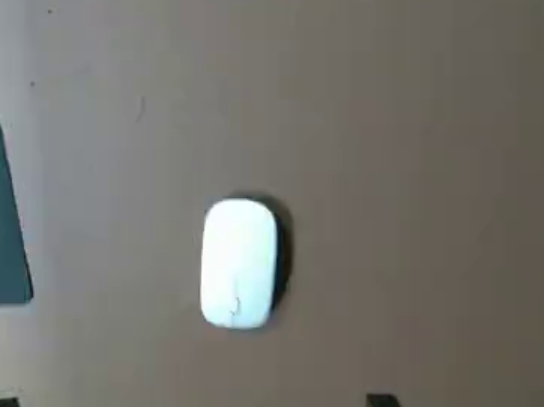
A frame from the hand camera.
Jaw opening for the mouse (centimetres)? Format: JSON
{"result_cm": 5.8}
